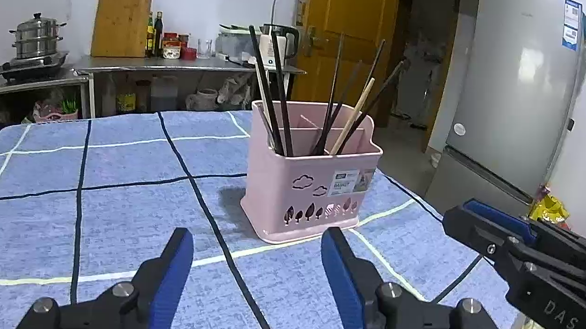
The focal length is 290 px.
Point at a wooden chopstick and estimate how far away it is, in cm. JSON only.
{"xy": [343, 136], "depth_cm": 28.4}
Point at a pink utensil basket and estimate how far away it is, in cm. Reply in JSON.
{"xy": [302, 195], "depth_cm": 30.8}
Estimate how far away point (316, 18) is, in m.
1.518
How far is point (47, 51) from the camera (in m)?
1.039
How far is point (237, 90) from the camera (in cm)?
175.7
